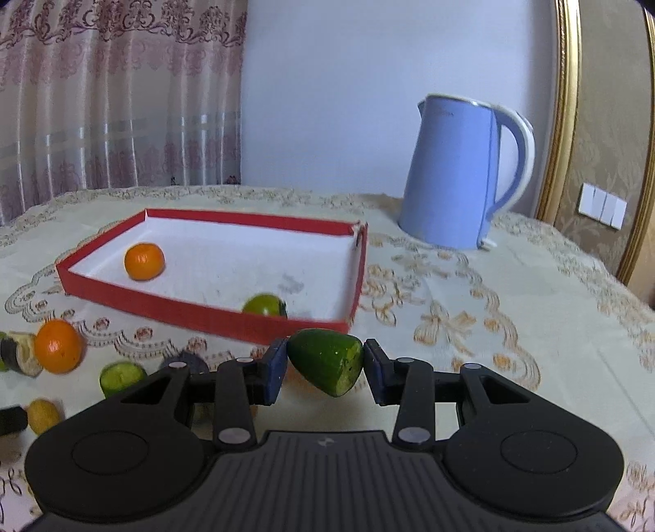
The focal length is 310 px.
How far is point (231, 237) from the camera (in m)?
0.374
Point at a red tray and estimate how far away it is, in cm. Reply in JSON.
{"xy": [204, 313], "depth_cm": 21.2}
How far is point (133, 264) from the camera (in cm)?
26.6
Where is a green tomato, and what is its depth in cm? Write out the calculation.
Position in the image: (264, 305)
Opposite edges: (246, 302), (285, 307)
Size in pixels = sqrt((285 - 246)^2 + (307 - 302)^2) = 39 px
Physical size ≈ 3.0 cm
Depth = focal length * physical size / size in pixels = 310 * 3.0 / 39 = 23.8 cm
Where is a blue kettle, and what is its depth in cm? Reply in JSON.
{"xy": [462, 172], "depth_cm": 38.5}
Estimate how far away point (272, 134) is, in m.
1.162
